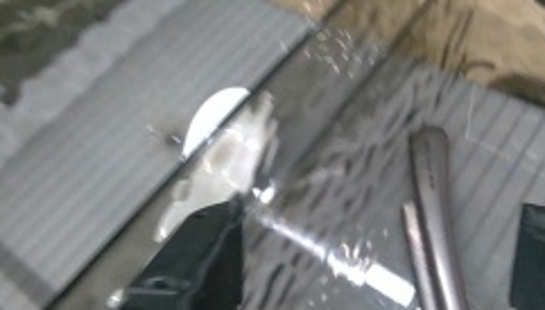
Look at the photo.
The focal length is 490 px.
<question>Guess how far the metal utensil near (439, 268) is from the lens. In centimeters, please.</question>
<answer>I'd say 19.6 cm.</answer>
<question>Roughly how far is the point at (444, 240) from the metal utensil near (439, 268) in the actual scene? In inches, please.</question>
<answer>About 0.5 in apart.</answer>
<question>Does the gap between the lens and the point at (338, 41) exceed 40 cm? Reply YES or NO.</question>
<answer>NO</answer>
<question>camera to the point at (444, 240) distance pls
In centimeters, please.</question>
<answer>About 20.3 cm from the camera.</answer>
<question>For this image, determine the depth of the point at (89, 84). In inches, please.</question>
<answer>Maybe 12.1 in.</answer>
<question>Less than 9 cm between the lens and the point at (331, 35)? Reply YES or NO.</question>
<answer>NO</answer>
